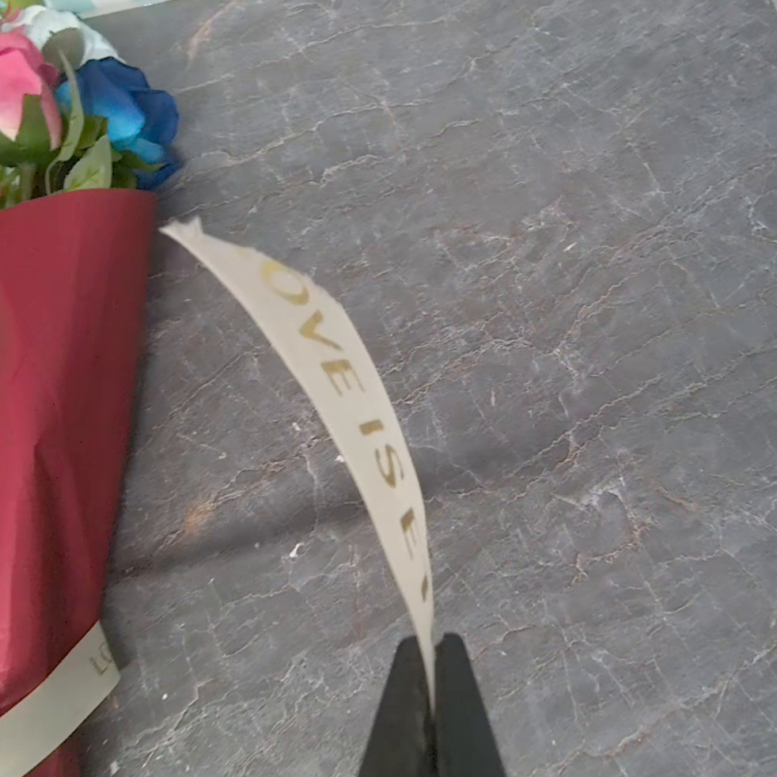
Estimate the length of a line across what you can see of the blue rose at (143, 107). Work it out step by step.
True size ~ 4.2 cm
Opposite edges: (107, 133), (166, 92)
Size in the image = sqrt((166 - 107)**2 + (133 - 92)**2) = 72 px
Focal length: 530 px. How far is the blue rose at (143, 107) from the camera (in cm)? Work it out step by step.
Depth = focal length * true size / size in the image = 530 * 4.2 / 72 = 30.9 cm
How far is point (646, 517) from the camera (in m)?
0.263
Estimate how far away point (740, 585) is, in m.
0.250
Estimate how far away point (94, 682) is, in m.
0.239
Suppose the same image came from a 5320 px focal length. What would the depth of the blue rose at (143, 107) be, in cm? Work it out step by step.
Depth = focal length * true size / size in the image = 5320 * 4.2 / 72 = 310.3 cm
